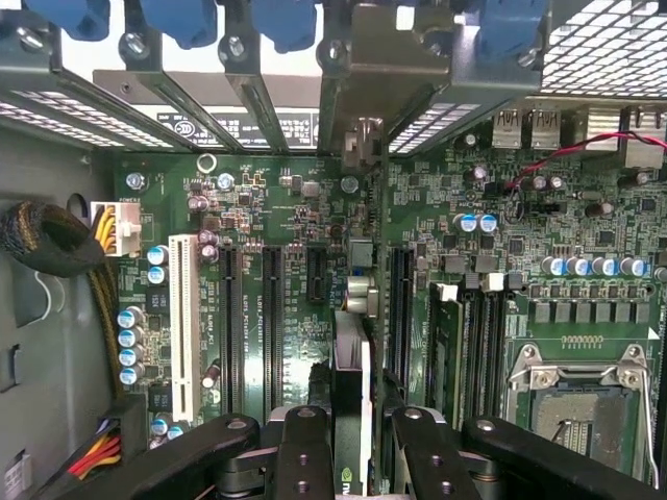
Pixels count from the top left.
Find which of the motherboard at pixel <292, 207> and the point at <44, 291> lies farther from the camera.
motherboard at pixel <292, 207>
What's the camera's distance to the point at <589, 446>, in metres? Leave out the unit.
0.211
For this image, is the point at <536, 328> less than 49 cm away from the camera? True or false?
True.
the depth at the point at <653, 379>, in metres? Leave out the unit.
0.212
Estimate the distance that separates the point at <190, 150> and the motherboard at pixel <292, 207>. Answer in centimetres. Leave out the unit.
5.3
